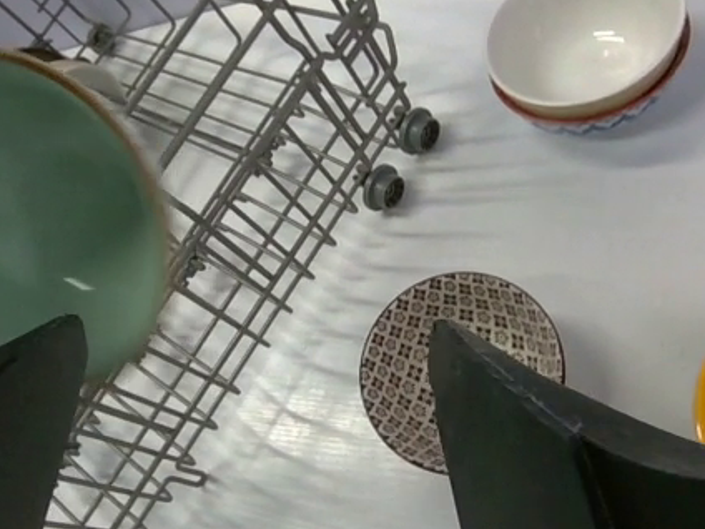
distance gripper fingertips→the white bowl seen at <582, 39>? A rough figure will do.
The fingertips are 39 cm from the white bowl seen at <582, 39>.

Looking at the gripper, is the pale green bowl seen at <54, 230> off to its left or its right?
It's left for the pale green bowl seen at <54, 230>.

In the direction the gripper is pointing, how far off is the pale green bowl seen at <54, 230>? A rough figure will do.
The pale green bowl seen at <54, 230> is 8 cm ahead.

